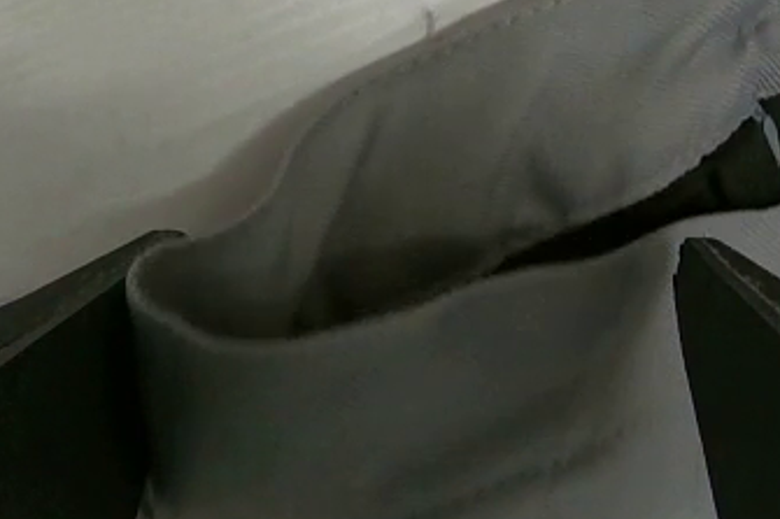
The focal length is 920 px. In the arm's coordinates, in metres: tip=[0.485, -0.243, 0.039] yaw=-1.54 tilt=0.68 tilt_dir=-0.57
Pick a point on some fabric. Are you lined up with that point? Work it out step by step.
Fabric: pixel (429, 480)
Spot straight below the gripper: (429, 255)
Error right in the picture ≈ -0.005 m
Error up in the picture ≈ -0.036 m
Picture right, in the arm's axes = (cos(yaw), sin(yaw)) = (cos(-1.54), sin(-1.54)) = (0.031, -1.000)
Picture up, in the arm's axes = (-sin(yaw), cos(yaw)) = (1.000, 0.031)
Move = error right × picture right + error up × picture up = -0.005 × (0.031, -1.000) + (-0.036) × (1.000, 0.031) = (-0.036, 0.004) m
Target = tip + move = (0.485, -0.243) + (-0.036, 0.004) = (0.449, -0.239) m
Distance to move = √((-0.036)² + 0.004²) = 0.036 m
Lined up (within 0.02 m)? 0.036 ≥ 0.02, so no
